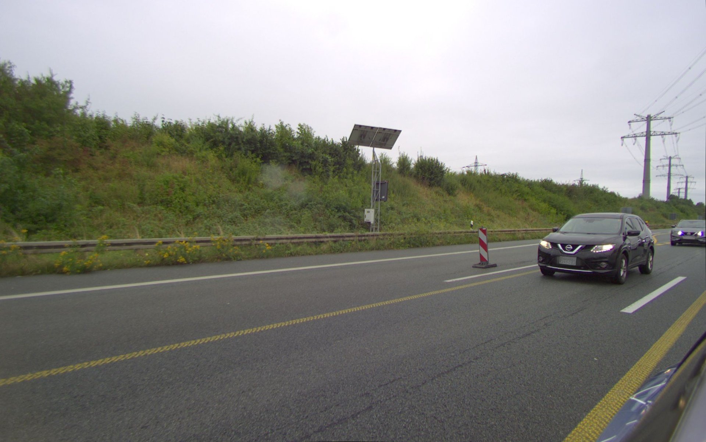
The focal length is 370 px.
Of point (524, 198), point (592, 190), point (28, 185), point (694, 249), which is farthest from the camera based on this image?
point (592, 190)

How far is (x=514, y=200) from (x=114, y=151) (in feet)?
132

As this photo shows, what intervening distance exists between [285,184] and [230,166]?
3.69 m

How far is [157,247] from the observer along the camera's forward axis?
10.8 m

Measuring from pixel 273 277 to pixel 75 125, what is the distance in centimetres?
1518

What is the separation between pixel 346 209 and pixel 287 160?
6425 mm

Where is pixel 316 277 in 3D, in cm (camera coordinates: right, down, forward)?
(-79, 141, 889)

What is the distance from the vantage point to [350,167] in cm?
2751

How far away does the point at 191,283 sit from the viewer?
26.5 ft

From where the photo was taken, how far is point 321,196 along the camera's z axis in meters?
22.9

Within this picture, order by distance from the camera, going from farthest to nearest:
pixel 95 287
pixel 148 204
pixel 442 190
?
pixel 442 190, pixel 148 204, pixel 95 287

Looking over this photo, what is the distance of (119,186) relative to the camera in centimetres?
1508

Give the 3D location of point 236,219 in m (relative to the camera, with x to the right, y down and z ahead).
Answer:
(-5.26, 0.14, 17.13)

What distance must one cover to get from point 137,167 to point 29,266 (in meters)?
9.54

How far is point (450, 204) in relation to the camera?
32.3m

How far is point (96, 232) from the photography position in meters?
13.0

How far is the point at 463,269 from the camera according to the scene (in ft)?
34.9

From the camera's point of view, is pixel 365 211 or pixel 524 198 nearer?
pixel 365 211

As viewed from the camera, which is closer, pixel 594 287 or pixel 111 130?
pixel 594 287

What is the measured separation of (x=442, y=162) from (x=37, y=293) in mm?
35188

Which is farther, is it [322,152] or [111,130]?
[322,152]

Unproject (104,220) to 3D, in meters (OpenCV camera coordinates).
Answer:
(-9.37, 0.12, 14.02)

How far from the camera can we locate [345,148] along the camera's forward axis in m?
30.2
